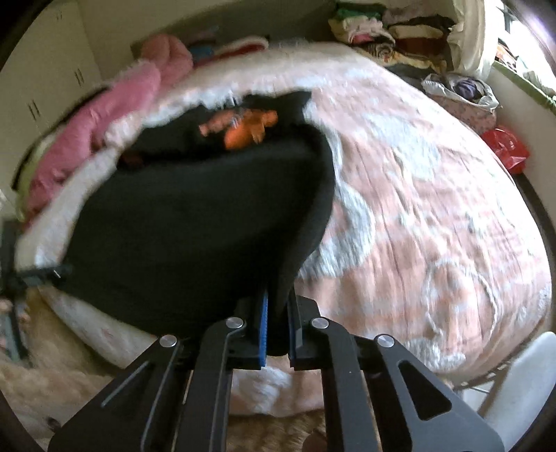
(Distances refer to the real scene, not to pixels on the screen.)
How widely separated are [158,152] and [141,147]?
58 millimetres

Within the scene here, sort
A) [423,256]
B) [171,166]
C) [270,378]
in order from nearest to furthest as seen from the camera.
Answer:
1. [270,378]
2. [423,256]
3. [171,166]

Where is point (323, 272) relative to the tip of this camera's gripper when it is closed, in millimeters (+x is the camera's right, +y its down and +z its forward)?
(34, -3, 27)

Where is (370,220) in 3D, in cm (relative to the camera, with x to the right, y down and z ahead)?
(8.1, -0.6, 17.1)

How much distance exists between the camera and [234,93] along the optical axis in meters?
0.48

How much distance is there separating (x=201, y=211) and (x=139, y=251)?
0.08m

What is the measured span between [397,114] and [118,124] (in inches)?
31.94

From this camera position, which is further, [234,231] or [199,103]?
[199,103]

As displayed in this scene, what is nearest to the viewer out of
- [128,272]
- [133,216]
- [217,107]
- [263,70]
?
[128,272]

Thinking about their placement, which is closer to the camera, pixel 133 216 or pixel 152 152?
pixel 133 216

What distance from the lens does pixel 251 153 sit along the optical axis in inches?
9.93

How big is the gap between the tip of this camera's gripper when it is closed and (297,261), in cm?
2.1

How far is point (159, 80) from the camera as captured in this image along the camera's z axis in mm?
725

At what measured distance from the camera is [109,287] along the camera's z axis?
6.58 inches

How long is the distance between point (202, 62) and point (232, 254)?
6.198 ft

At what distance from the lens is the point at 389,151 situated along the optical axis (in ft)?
0.73

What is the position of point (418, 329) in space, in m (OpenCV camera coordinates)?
(0.102, 0.072, 0.116)

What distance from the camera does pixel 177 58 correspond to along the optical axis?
1157 mm

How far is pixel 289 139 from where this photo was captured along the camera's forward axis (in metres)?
0.25

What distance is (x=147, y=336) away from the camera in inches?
5.98

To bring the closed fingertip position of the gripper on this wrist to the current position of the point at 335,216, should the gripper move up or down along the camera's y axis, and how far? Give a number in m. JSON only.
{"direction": "up", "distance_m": 0.047}

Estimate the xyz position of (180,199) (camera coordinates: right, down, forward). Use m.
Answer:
(-0.104, -0.032, 0.216)

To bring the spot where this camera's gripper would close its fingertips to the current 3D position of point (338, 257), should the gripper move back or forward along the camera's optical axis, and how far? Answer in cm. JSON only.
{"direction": "forward", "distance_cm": 2.9}

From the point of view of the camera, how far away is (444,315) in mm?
113

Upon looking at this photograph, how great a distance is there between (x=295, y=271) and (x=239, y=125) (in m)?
0.25

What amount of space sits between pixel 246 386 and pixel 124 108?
91.5 centimetres
